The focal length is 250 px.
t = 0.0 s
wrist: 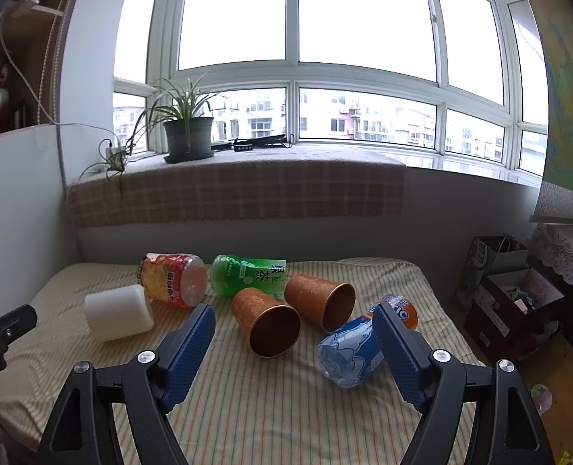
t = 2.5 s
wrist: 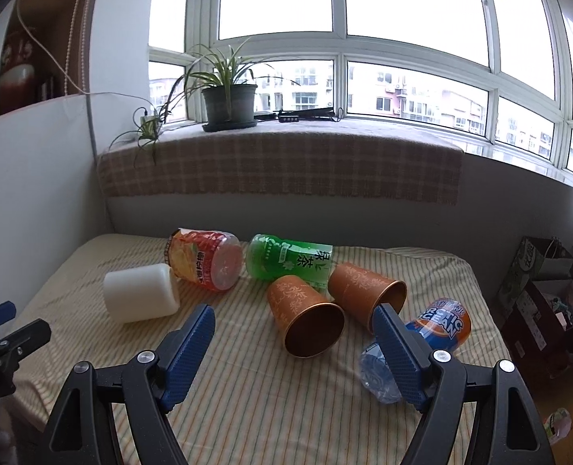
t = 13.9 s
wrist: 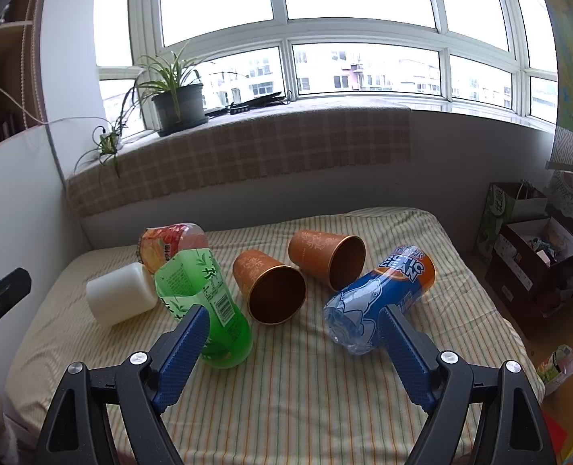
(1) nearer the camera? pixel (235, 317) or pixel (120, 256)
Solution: Pixel (235, 317)
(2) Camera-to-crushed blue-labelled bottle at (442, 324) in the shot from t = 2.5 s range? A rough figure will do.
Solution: 20 centimeters
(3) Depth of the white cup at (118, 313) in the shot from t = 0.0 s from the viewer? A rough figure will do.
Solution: 27 centimeters
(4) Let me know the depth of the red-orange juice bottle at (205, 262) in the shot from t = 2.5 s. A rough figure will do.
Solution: 31 centimeters
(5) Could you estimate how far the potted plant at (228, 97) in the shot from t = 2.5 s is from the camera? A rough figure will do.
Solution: 53 centimeters
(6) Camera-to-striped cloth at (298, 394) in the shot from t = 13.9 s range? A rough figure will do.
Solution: 20 centimeters
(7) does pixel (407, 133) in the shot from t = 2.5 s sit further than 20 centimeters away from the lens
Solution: Yes
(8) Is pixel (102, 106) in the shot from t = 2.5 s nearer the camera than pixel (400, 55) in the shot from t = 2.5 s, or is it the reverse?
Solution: Pixel (102, 106) in the shot from t = 2.5 s
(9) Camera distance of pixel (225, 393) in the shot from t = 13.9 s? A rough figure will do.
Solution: 21 centimeters
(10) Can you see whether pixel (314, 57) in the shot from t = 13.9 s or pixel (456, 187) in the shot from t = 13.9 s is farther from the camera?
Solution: Pixel (314, 57) in the shot from t = 13.9 s
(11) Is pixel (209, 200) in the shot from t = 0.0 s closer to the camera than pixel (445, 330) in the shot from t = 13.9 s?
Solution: No
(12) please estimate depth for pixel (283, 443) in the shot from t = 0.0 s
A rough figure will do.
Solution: 18 centimeters
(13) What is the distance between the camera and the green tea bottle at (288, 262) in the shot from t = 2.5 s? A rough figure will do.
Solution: 33 centimeters
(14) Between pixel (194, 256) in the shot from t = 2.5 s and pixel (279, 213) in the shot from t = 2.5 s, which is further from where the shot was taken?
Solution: Pixel (279, 213) in the shot from t = 2.5 s
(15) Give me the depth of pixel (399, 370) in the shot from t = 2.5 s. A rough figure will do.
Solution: 8 centimeters
